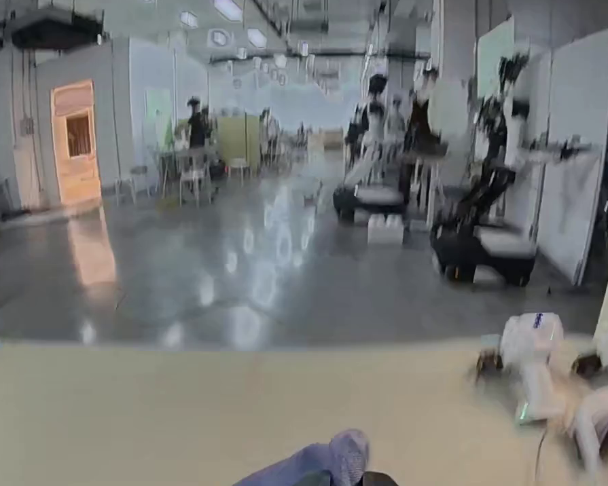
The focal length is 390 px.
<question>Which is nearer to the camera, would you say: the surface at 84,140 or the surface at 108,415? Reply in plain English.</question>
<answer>The surface at 108,415 is nearer the lens.</answer>
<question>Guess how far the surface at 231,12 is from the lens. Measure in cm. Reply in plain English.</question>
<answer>Around 624 cm.</answer>
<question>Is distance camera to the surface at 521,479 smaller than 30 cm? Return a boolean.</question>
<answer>false</answer>
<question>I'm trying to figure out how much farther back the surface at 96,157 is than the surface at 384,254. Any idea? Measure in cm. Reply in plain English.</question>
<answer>Roughly 332 cm farther from the camera.</answer>
